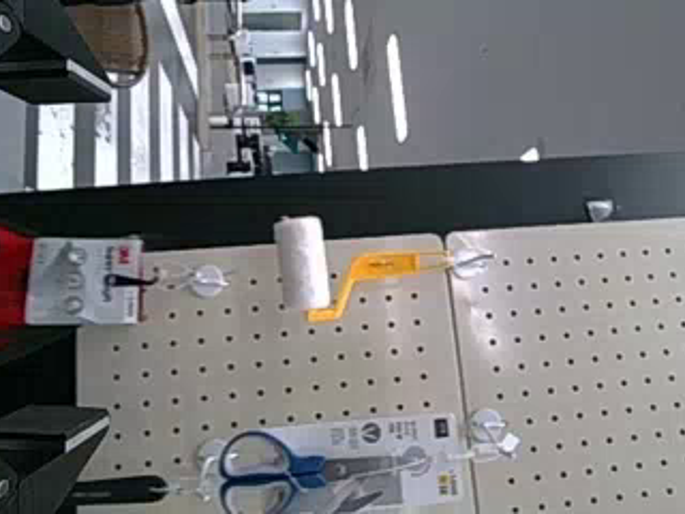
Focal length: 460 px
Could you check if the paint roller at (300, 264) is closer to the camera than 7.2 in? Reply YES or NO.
NO
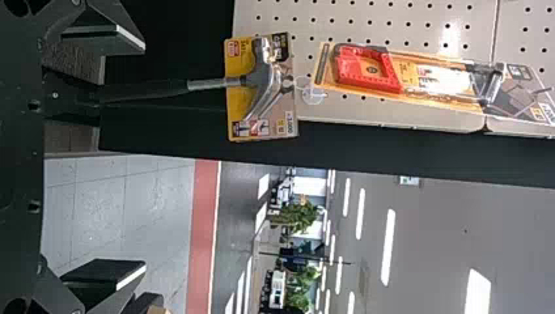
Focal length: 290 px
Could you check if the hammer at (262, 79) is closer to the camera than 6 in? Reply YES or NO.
NO
